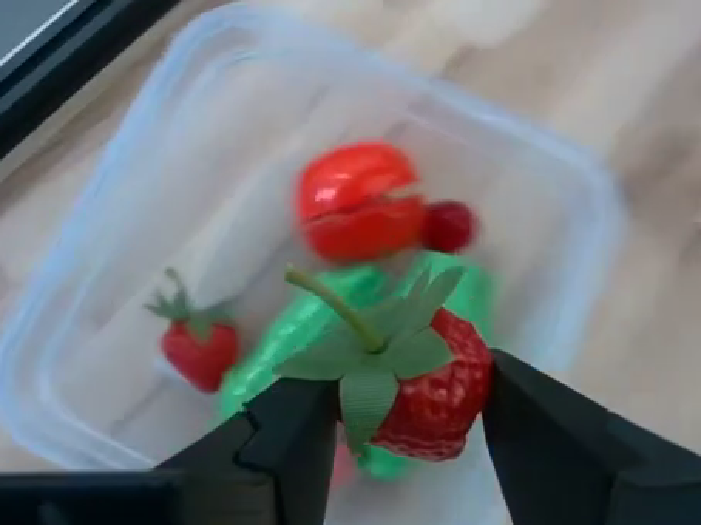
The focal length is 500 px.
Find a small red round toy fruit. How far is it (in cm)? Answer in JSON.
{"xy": [360, 203], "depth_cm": 22.5}
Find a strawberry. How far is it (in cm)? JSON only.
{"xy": [198, 342], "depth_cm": 23.5}
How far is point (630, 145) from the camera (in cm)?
29.3
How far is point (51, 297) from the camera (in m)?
0.255
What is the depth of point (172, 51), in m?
0.292
